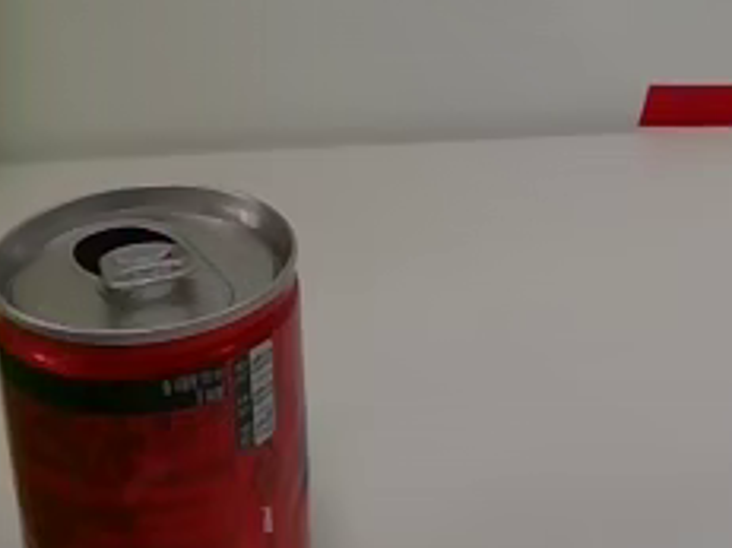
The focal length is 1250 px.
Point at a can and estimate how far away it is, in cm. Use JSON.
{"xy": [153, 495], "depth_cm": 19.9}
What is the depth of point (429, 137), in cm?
52.1
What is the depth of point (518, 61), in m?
0.51
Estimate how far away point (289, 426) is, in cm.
21.4
